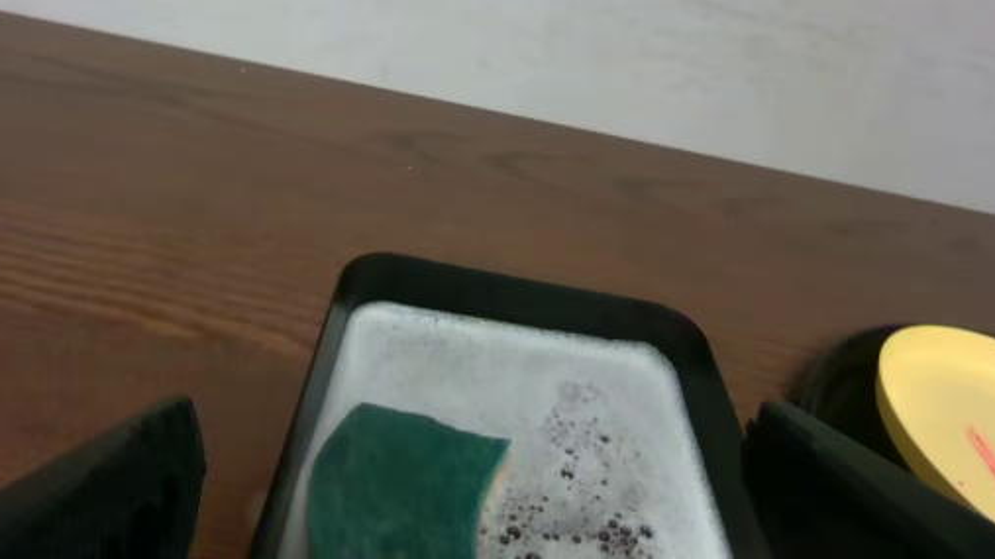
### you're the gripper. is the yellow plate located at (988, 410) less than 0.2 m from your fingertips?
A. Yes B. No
B

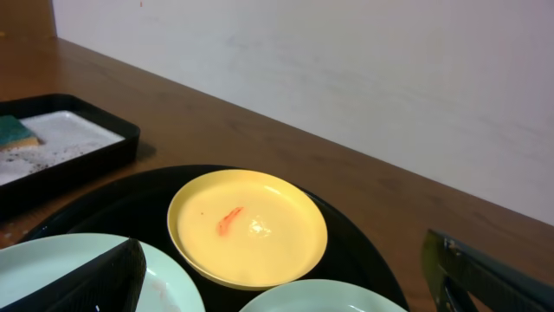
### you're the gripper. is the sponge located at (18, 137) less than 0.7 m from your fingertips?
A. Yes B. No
A

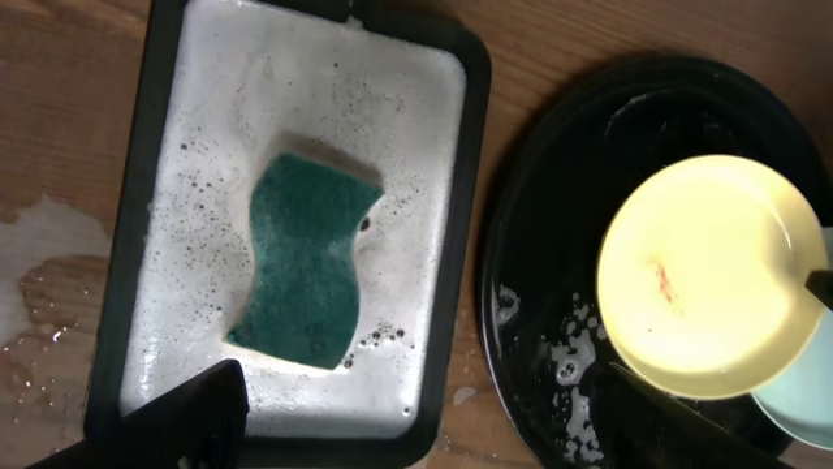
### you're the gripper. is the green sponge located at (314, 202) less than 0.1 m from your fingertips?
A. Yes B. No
B

